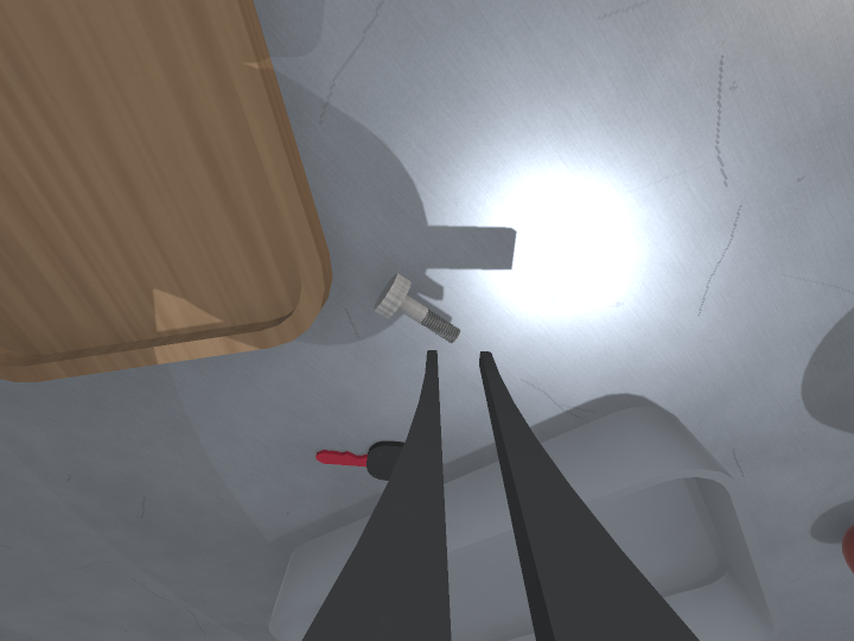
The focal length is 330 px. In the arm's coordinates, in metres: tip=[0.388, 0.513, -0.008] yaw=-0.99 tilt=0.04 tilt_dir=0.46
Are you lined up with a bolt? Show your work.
Bolt: at (412, 309)
Spot straight below the gripper: (451, 312)
Error right in the picture ≈ -0.014 m
Error up in the picture ≈ 0.006 m
Picture right, in the arm's axes = (cos(yaw), sin(yaw)) = (cos(-0.99), sin(-0.99)) = (0.549, -0.836)
Picture up, in the arm's axes = (-sin(yaw), cos(yaw)) = (0.836, 0.549)
Move = error right * picture right + error up * picture up = -0.014 * (0.549, -0.836) + 0.006 * (0.836, 0.549) = (-0.003, 0.015) m
Target = tip + move = (0.388, 0.513) + (-0.003, 0.015) = (0.385, 0.528) m
Distance to move = sqrt((-0.003)^2 + 0.015^2) = 0.015 m
Lined up (within 0.02 m)? 0.015 < 0.02, so yes
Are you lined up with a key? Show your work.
Key: at (373, 459)
Spot straight below the gripper: (451, 312)
Error right in the picture ≈ -0.031 m
Error up in the picture ≈ -0.073 m
Picture right, in the arm's axes = (cos(yaw), sin(yaw)) = (cos(-0.99), sin(-0.99)) = (0.549, -0.836)
Picture up, in the arm's axes = (-sin(yaw), cos(yaw)) = (0.836, 0.549)
Move = error right * picture right + error up * picture up = -0.031 * (0.549, -0.836) + (-0.073) * (0.836, 0.549) = (-0.078, -0.014) m
Target = tip + move = (0.388, 0.513) + (-0.078, -0.014) = (0.310, 0.499) m
Distance to move = sqrt((-0.078)^2 + (-0.014)^2) = 0.079 m
Lined up (within 0.02 m)? 0.079 >= 0.02, so no
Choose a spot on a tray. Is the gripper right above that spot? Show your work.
Tray: at (639, 524)
Spot straight below the gripper: (451, 312)
Error right in the picture ≈ 0.103 m
Error up in the picture ≈ -0.118 m
Picture right, in the arm's axes = (cos(yaw), sin(yaw)) = (cos(-0.99), sin(-0.99)) = (0.549, -0.836)
Picture up, in the arm's axes = (-sin(yaw), cos(yaw)) = (0.836, 0.549)
Move = error right * picture right + error up * picture up = 0.103 * (0.549, -0.836) + (-0.118) * (0.836, 0.549) = (-0.042, -0.151) m
Target = tip + move = (0.388, 0.513) + (-0.042, -0.151) = (0.346, 0.362) m
Distance to move = sqrt((-0.042)^2 + (-0.151)^2) = 0.157 m
Lined up (within 0.02 m)? 0.157 >= 0.02, so no
